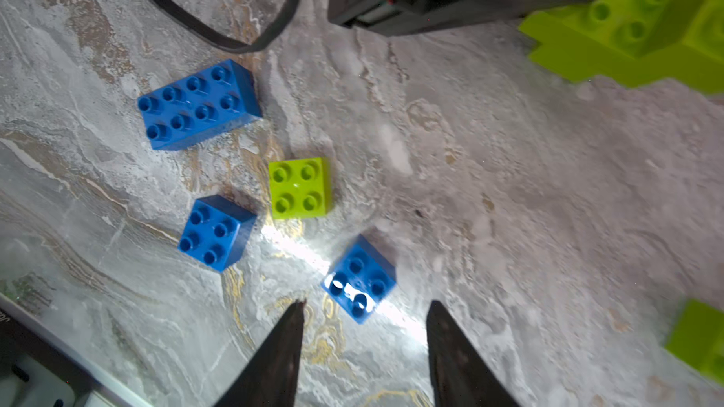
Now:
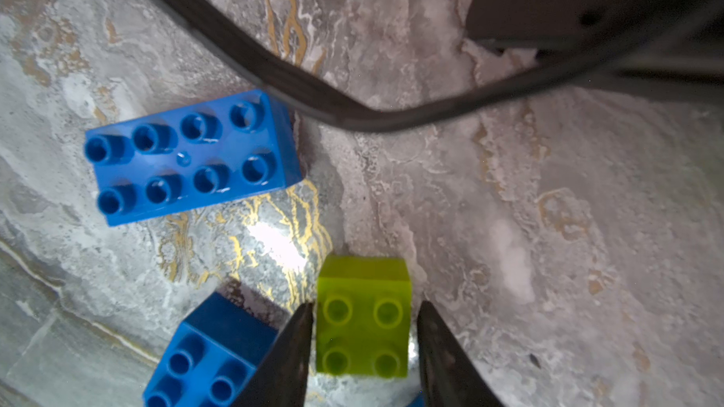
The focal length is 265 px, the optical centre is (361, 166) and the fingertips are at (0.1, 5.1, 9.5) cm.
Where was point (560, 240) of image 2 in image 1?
[423, 132]
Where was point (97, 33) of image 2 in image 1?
[138, 48]
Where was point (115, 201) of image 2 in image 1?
[155, 132]
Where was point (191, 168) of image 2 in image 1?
[193, 109]
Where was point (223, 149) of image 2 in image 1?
[210, 96]
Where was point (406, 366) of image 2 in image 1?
[321, 204]
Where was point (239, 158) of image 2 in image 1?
[218, 98]
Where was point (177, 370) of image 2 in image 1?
[195, 222]
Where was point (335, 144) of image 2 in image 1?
[279, 92]
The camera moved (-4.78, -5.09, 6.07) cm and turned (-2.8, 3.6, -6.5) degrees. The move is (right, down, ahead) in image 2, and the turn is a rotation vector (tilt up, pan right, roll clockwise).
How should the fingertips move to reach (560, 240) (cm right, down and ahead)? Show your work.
Same point in image 1: (423, 132)
Lens distortion: small
With the camera's turn undone = (423, 132) rotated by (2.8, -3.6, 6.5) degrees = (410, 126)
Disparity in x = 410 - 560 = -150 px
Pixels from centre = 410 - 361 = 49 px
Depth = (focal length * move right - pixels from centre * move ahead) / disparity = (265 * (-4.78) - 49 * 6.07) / (-150) = (-1266.7 - 297.43) / (-150) = -1564.13 / (-150) = 10.4 cm
Right of the camera ≈ 7.8 cm
Down from the camera ≈ 2.7 cm
From the fingertips = (right, down, depth) - fingertips = (7.8, 2.7, 10.4) - (0.1, 5.1, 9.5) = (7.7, -2.4, 0.9) cm
Between the fingers? no
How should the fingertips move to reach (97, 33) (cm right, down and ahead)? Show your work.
Same point in image 1: (138, 48)
Lens distortion: small, but non-square pixels can throw off triangulation
Depth by eye ≈ 10.5 cm
Right of the camera ≈ -10.5 cm
Down from the camera ≈ -4.9 cm
From the fingertips = (right, down, depth) - fingertips = (-10.5, -4.9, 10.5) - (0.1, 5.1, 9.5) = (-10.6, -10.0, 1.0) cm
Between the fingers? no
